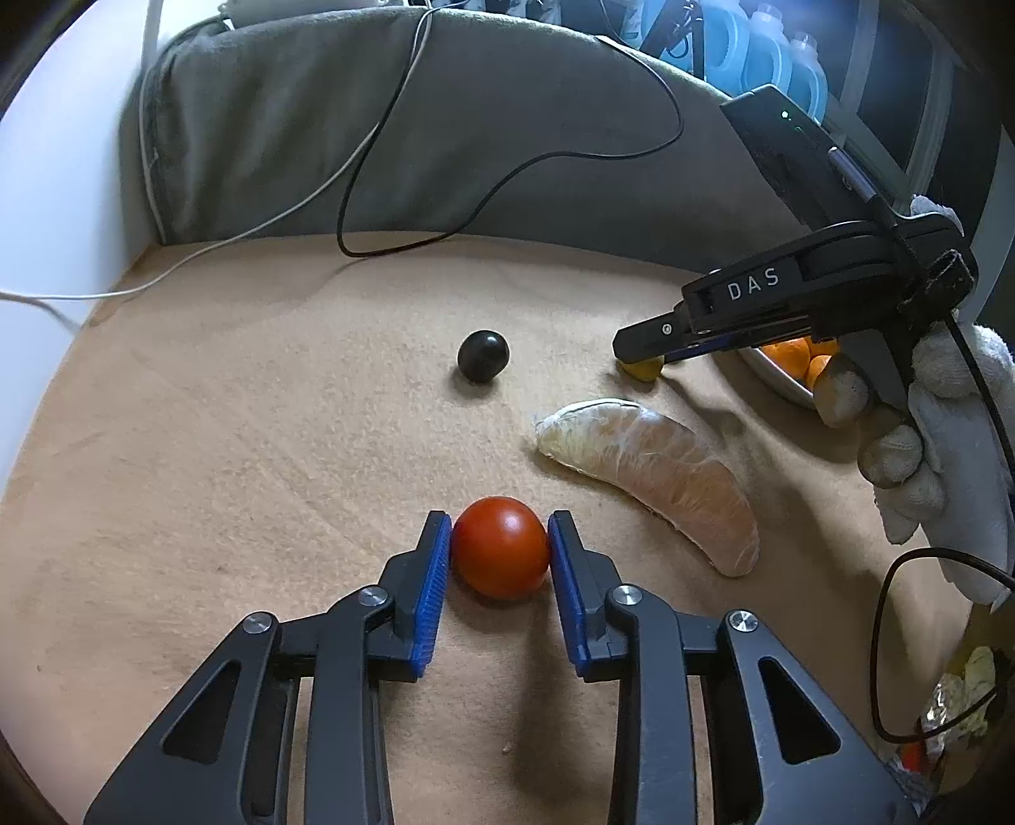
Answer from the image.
Physically, between the dark grape near [483, 355] and the peeled citrus segment near [660, 466], the wider object is the peeled citrus segment.
The photo shows the peeled citrus segment near [660, 466], relative to the red tomato near [501, 547], on the right.
Since the grey cushion near [443, 127] won't move, the peeled citrus segment near [660, 466] must go to the left in the image to meet it.
The dark grape near [483, 355], compared to the peeled citrus segment near [660, 466], appears on the left side in the image.
In image terms, the vertical direction the red tomato near [501, 547] must move to reach the grey cushion near [443, 127] is up.
